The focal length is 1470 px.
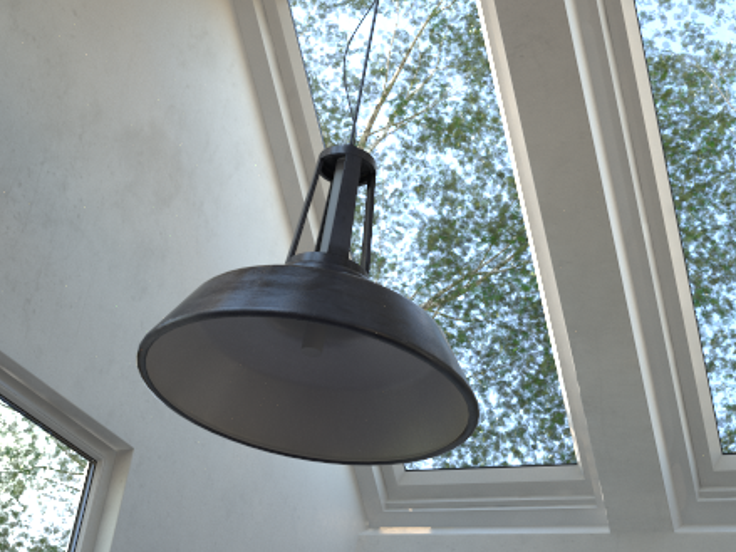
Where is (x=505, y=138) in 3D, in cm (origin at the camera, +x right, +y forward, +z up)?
(38, 435, 38)

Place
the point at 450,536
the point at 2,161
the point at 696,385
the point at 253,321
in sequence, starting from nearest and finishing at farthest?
the point at 253,321 < the point at 2,161 < the point at 696,385 < the point at 450,536

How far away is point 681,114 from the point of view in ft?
13.5

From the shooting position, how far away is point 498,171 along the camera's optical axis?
14.4 feet

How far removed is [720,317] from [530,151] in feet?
2.26

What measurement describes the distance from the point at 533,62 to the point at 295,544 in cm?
155

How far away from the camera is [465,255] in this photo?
14.8 ft

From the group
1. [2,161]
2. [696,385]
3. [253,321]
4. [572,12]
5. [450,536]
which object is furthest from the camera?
[450,536]

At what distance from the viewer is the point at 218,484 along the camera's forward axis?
13.5 feet

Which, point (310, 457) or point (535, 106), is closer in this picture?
point (310, 457)

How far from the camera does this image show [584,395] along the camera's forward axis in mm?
4282

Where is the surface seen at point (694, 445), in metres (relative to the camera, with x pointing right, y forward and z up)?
(0.90, 4.34, -0.48)

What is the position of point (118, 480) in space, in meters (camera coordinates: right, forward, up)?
(-0.65, 3.75, -0.53)

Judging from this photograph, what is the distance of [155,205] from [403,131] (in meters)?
0.86

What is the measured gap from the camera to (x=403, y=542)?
15.3ft

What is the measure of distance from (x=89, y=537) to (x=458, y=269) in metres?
1.47

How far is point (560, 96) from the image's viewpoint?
4.06 m

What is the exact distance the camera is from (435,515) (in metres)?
4.71

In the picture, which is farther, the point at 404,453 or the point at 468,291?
the point at 468,291

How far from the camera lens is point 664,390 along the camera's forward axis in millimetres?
4268

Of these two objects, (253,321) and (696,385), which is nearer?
(253,321)

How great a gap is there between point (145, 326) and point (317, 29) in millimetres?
1143

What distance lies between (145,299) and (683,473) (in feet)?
5.24
